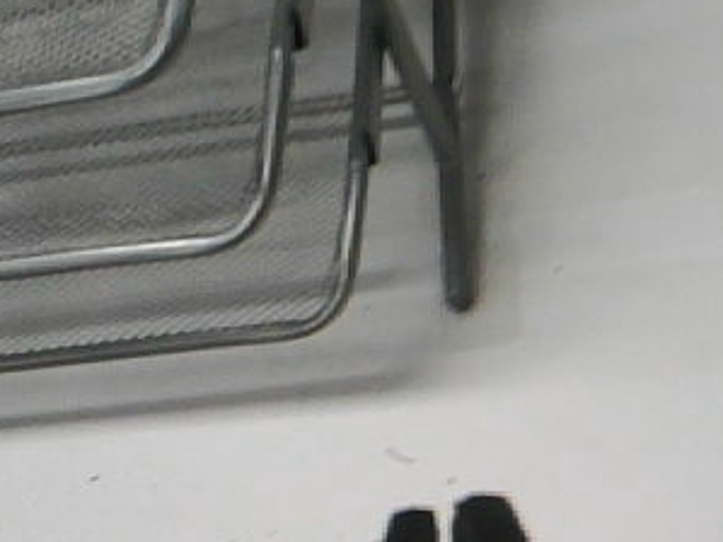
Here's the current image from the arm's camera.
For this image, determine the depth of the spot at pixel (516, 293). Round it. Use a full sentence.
In camera coordinates, the spot at pixel (516, 293) has a depth of 42 centimetres.
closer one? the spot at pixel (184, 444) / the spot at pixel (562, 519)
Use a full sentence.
Measured from the camera, the closer of the spot at pixel (184, 444) and the spot at pixel (562, 519) is the spot at pixel (562, 519).
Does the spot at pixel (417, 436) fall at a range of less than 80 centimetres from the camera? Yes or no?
Yes
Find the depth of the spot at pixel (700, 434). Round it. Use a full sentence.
The camera is separated from the spot at pixel (700, 434) by 37 centimetres.
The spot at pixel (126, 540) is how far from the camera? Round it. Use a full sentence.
The spot at pixel (126, 540) is at a depth of 43 centimetres.
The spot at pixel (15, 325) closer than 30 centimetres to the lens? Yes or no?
No
